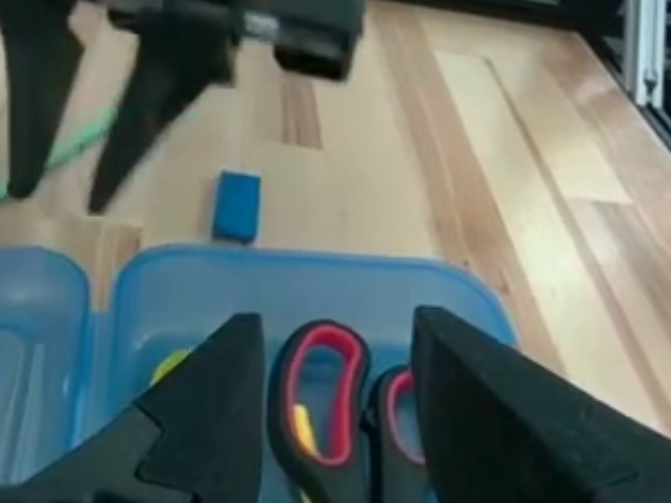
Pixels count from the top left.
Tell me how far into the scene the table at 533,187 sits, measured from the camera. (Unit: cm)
41.2 centimetres
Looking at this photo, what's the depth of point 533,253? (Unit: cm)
36.9 centimetres
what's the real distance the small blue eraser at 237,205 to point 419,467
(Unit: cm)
14.9 centimetres
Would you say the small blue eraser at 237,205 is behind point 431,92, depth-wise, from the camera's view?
no
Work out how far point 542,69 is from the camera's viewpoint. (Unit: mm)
533 millimetres
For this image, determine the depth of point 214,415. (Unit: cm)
7.2 centimetres
